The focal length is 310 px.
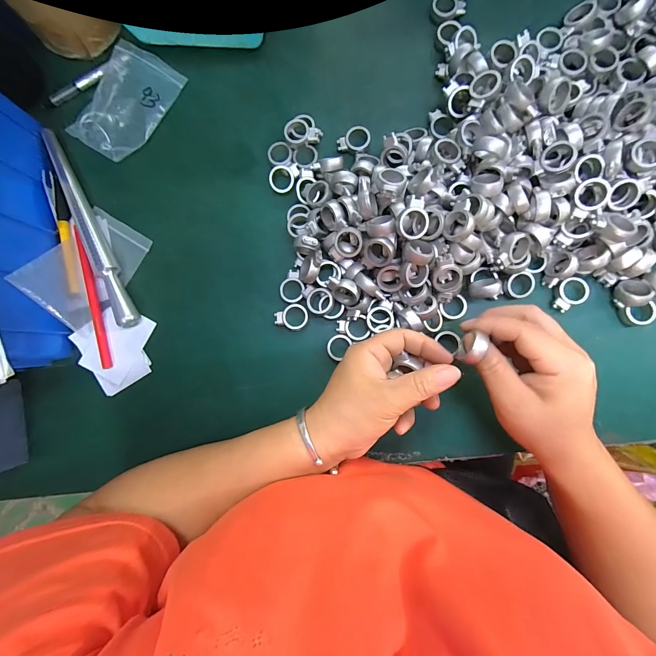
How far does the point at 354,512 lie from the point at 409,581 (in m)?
0.04

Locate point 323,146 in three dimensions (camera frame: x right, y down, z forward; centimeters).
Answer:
(-0.4, -19.0, 32.5)

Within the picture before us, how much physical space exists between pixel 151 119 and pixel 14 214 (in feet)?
0.53

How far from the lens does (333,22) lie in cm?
33.9

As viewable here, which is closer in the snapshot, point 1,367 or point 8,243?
point 1,367

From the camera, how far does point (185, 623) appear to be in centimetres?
12.1

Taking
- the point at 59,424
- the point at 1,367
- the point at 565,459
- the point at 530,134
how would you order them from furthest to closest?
the point at 59,424 → the point at 530,134 → the point at 1,367 → the point at 565,459

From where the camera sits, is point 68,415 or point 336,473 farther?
point 68,415

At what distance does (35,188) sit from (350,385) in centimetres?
38.2

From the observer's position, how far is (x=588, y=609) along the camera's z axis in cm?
16.7

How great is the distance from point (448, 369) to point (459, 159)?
0.637 feet

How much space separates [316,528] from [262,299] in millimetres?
216

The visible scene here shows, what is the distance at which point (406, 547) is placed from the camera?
0.18 metres

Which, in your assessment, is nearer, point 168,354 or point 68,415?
point 168,354

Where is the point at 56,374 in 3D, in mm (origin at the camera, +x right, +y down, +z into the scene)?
(-322, 56, 368)

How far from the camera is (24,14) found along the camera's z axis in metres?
0.31

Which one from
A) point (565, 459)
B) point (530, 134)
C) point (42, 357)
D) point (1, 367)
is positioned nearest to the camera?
point (565, 459)

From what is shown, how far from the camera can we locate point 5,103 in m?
0.30

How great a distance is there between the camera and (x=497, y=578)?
0.17 meters

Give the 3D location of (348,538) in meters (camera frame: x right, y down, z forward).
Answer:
(0.012, 0.118, 0.175)

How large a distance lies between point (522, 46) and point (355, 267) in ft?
0.87

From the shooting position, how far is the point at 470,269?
0.28 m

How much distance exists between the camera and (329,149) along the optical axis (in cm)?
32.4
